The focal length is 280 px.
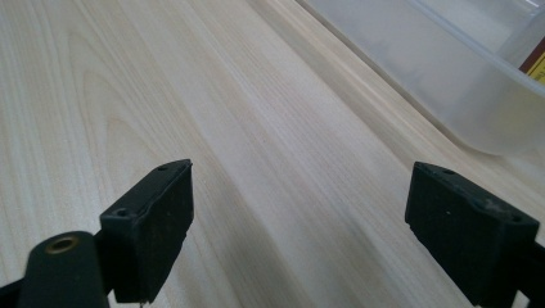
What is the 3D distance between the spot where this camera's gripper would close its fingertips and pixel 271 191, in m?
0.024

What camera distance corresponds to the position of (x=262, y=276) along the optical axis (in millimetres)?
114

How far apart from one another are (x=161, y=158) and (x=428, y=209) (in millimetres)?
118

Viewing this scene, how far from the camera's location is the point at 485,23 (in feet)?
0.616

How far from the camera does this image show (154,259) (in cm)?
6.6

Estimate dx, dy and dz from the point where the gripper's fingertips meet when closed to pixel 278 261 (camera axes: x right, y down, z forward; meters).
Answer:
(-0.006, 0.038, 0.004)

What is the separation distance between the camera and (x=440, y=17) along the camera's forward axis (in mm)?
111

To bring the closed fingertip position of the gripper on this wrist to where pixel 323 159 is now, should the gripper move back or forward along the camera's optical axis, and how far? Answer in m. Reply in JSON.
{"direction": "forward", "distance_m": 0.026}

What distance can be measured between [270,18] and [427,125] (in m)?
0.121

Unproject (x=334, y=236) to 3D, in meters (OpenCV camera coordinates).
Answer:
(0.027, 0.036, 0.121)

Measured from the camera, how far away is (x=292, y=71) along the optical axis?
167 mm

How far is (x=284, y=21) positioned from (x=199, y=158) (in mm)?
113

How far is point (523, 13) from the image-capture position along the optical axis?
0.624ft

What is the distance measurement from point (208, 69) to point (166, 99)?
0.102 feet

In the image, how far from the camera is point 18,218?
0.126 meters

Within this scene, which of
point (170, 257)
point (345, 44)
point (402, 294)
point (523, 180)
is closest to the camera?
point (170, 257)

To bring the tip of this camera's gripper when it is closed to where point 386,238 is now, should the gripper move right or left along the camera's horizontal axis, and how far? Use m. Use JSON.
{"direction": "right", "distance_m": 0.041}

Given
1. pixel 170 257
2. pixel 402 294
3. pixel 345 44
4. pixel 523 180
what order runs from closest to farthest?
pixel 170 257 → pixel 402 294 → pixel 523 180 → pixel 345 44

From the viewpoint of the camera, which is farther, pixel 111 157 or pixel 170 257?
pixel 111 157

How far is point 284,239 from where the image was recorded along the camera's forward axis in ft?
0.396

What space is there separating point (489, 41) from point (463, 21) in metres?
0.023

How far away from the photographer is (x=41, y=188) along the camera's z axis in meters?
0.133

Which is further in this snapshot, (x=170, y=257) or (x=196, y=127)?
(x=196, y=127)

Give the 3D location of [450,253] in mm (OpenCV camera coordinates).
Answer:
(48, 27, 74)

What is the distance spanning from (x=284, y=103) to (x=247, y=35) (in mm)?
60

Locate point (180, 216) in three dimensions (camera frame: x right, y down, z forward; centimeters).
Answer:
(-2.7, 1.8, 8.1)
